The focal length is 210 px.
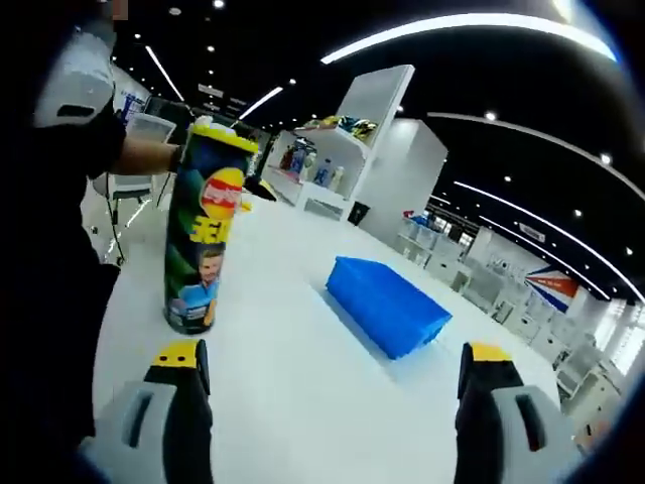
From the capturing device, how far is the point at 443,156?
332.9 cm

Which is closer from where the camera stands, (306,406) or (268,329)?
(306,406)

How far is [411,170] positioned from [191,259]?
131.95 inches

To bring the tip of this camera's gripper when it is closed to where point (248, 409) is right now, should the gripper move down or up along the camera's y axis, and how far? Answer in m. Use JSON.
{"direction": "down", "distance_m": 0.101}

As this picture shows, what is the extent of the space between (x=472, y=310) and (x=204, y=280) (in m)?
0.972

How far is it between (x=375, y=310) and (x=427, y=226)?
8.680 feet

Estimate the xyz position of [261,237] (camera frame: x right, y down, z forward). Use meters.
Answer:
(-0.197, -0.014, 0.562)

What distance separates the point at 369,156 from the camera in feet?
4.283

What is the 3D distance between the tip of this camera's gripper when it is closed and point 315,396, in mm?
134

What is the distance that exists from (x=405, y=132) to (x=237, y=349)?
3.491m

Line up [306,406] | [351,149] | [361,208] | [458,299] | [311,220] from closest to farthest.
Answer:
[306,406] < [458,299] < [311,220] < [351,149] < [361,208]

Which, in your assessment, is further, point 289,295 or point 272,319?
point 289,295

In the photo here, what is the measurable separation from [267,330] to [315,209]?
129.2 cm

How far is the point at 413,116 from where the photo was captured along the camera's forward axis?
9.592 feet

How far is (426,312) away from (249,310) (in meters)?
0.315

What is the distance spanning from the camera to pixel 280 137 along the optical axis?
6.653 meters

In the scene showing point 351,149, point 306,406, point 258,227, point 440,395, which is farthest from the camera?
point 351,149

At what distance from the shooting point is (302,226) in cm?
88.7

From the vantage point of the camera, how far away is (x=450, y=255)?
2.404 m

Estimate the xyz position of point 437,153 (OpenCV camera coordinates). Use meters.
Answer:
(1.852, -1.577, 3.216)

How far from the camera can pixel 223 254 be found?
0.618 feet

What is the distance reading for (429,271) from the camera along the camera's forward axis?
2352 millimetres

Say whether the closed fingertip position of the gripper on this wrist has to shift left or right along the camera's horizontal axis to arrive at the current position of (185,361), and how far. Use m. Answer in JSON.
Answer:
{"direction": "left", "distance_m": 0.079}

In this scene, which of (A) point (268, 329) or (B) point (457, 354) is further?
(B) point (457, 354)

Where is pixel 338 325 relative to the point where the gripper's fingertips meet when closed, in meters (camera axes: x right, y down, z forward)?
(-0.003, 0.084, 0.213)

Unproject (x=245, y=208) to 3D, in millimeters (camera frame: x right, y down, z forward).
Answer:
(-324, -127, 731)

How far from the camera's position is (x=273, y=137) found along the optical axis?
21.642ft
